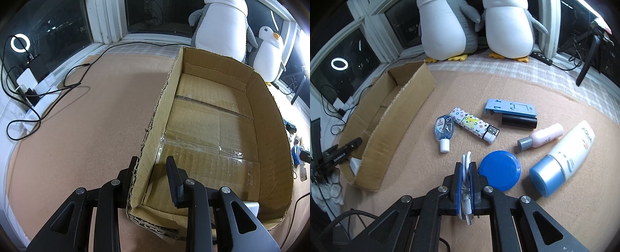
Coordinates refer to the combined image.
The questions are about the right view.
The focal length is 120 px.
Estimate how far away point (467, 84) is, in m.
0.226
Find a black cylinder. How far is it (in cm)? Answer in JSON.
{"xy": [519, 122], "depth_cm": 15.3}
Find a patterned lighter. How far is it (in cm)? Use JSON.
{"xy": [474, 124], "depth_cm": 16.7}
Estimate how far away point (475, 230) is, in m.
0.112
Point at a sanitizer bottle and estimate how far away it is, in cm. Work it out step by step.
Location: (444, 132)
Edge pixels: (444, 115), (444, 153)
Apparent span = 153 - 115 = 38 px
Actual span ≈ 5.6 cm
Depth = focal length * actual span / apparent span = 120 * 5.6 / 38 = 17.7 cm
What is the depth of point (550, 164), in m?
0.104
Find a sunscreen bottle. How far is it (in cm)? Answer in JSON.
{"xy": [564, 159], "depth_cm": 10.0}
